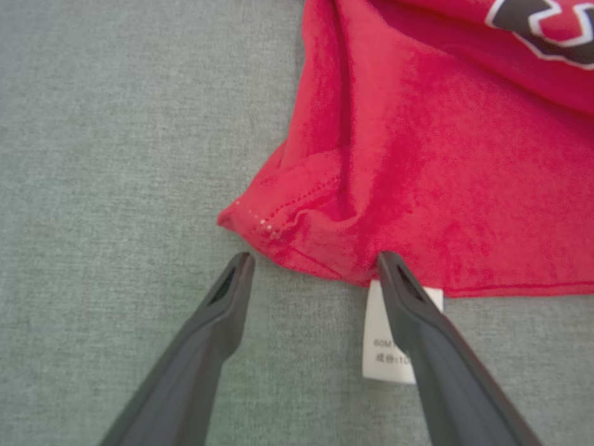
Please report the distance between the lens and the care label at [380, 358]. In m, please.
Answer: I'd say 0.095 m.
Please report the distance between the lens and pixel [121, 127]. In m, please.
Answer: I'd say 0.128 m.
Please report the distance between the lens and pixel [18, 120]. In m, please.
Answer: I'd say 0.131 m.
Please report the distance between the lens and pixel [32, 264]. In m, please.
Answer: I'd say 0.108 m.
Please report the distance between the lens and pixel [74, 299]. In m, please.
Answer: I'd say 0.105 m.
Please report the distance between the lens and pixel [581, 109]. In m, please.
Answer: I'd say 0.121 m.
